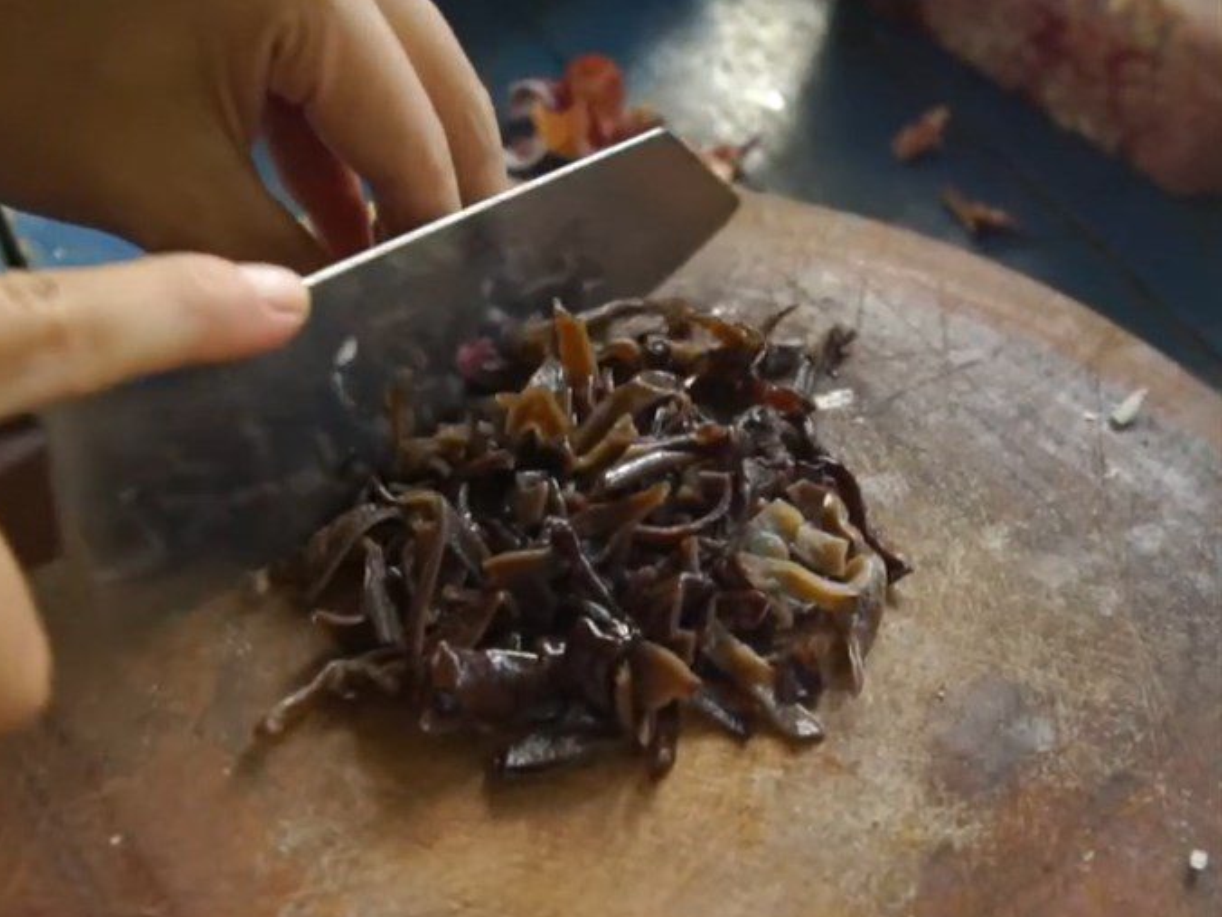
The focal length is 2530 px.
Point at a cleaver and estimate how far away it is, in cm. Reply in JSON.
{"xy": [358, 357], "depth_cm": 54.4}
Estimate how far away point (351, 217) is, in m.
0.615
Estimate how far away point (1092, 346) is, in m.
0.591
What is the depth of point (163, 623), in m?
0.540
